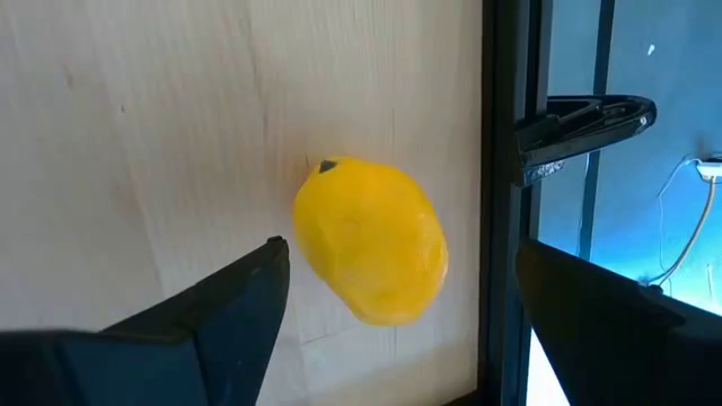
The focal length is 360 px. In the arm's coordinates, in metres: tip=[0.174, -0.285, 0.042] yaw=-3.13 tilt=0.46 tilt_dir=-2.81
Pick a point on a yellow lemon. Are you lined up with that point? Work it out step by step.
Yellow lemon: pixel (372, 244)
Spot straight below the gripper: (389, 259)
Error right in the picture ≈ -0.004 m
Error up in the picture ≈ 0.005 m
Picture right, in the arm's axes = (cos(yaw), sin(yaw)) = (cos(-3.13), sin(-3.13)) = (-1.000, -0.012)
Picture up, in the arm's axes = (-sin(yaw), cos(yaw)) = (0.012, -1.000)
Move = error right × picture right + error up × picture up = -0.004 × (-1.000, -0.012) + 0.005 × (0.012, -1.000) = (0.004, -0.005) m
Target = tip + move = (0.174, -0.285) + (0.004, -0.005) = (0.178, -0.290) m
Length of the move = √(0.004² + (-0.005)²) = 0.006 m
Lined up (within 0.02 m)? 0.006 < 0.02, so yes
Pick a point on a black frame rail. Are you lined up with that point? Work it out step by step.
Black frame rail: pixel (509, 169)
Spot straight below the gripper: (389, 259)
Error right in the picture ≈ 0.076 m
Error up in the picture ≈ 0.021 m
Picture right, in the arm's axes = (cos(yaw), sin(yaw)) = (cos(-3.13), sin(-3.13)) = (-1.000, -0.012)
Picture up, in the arm's axes = (-sin(yaw), cos(yaw)) = (0.012, -1.000)
Move = error right × picture right + error up × picture up = 0.076 × (-1.000, -0.012) + 0.021 × (0.012, -1.000) = (-0.076, -0.022) m
Target = tip + move = (0.174, -0.285) + (-0.076, -0.022) = (0.098, -0.307) m
Length of the move = √((-0.076)² + (-0.022)²) = 0.079 m
Lined up (within 0.02 m)? 0.079 ≥ 0.02, so no
